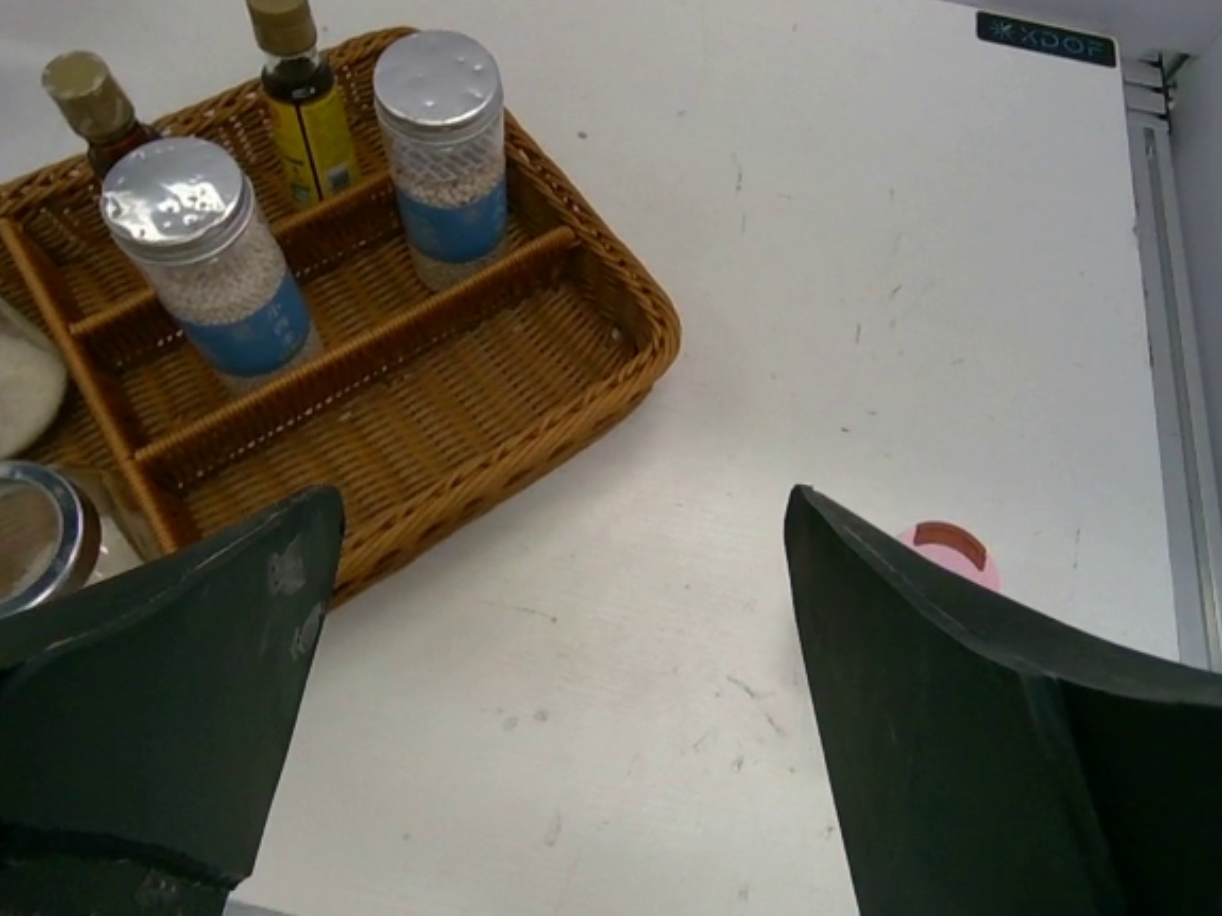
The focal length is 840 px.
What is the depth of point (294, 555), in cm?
13.0
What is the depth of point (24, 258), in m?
0.432
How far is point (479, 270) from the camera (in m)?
0.446
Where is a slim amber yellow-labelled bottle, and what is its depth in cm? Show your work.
Position in the image: (304, 98)
Endpoints: (267, 94), (335, 79)
Span in pixels = √((335 − 267)² + (94 − 79)²) = 70 px
Physical span ≈ 3.5 cm
Depth = focal length × physical span ÷ span in pixels = 840 × 3.5 ÷ 70 = 42.0 cm
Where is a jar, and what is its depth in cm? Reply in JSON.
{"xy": [436, 81], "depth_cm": 37.2}
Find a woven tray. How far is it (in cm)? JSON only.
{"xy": [440, 400], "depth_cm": 47.1}
